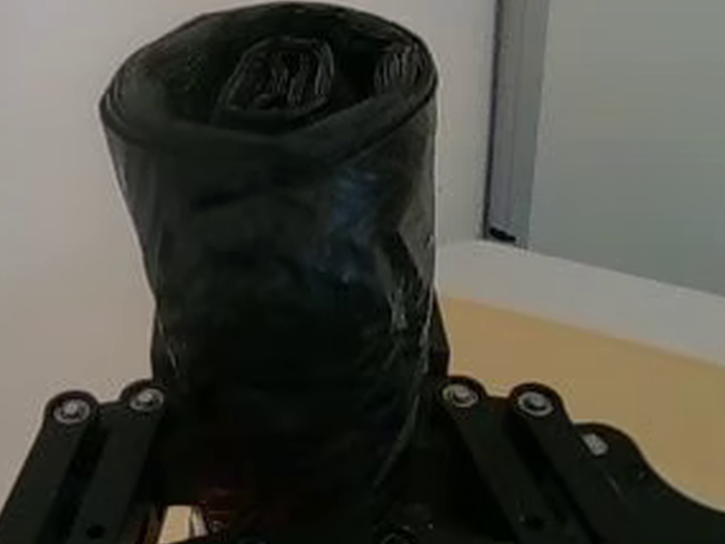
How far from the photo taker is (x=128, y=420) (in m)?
0.150

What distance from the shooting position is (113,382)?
1.224ft

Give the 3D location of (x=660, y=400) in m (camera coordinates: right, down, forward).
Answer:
(0.139, 0.060, 0.489)

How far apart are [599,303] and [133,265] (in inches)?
14.38

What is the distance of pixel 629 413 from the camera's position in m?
0.498

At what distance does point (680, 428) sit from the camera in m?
0.491

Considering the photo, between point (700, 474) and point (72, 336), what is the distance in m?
0.310

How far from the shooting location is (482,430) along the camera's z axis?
0.152 meters

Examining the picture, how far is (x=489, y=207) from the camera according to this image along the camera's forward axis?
33.29 inches

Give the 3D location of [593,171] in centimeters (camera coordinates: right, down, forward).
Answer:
(17.8, -7.9, 79.6)

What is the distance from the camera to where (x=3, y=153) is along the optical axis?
0.287 m

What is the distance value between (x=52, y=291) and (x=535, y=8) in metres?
0.517

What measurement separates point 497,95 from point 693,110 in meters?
0.144

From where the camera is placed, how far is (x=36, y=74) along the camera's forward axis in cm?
29.2

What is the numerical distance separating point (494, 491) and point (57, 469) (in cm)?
6.2

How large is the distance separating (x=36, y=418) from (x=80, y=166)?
0.283 feet

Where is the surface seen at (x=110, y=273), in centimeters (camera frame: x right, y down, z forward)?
(-9.0, 0.0, 35.4)

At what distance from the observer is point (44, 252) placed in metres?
0.316
